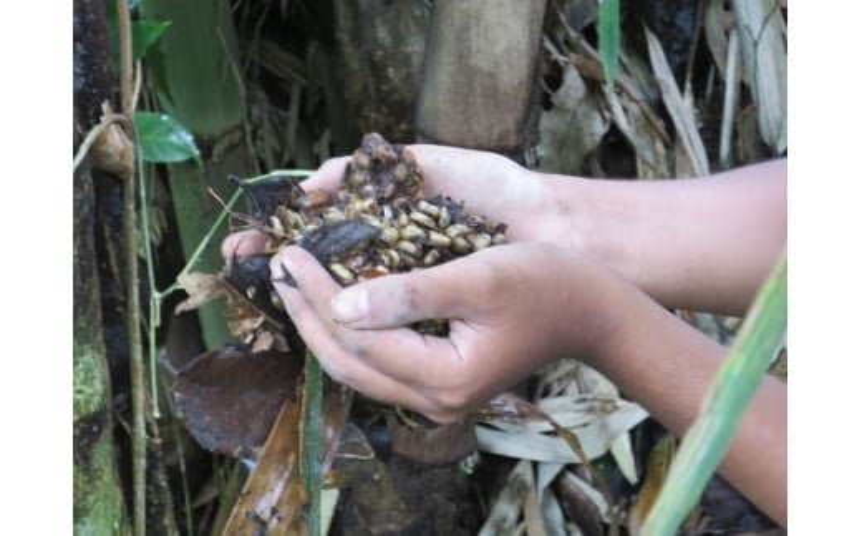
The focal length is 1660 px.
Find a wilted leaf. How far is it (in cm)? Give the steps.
Position in the image: (557, 445)
Edge pixels: (479, 448), (647, 415)
Size in the image = √((647 − 479)² + (448 − 415)²) = 171 px
Real size ≈ 9.5 cm
Depth = focal length × real size / size in the image = 1660 × 9.5 / 171 = 92.2 cm
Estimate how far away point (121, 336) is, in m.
0.680
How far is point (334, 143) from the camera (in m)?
0.940
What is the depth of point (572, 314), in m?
0.635
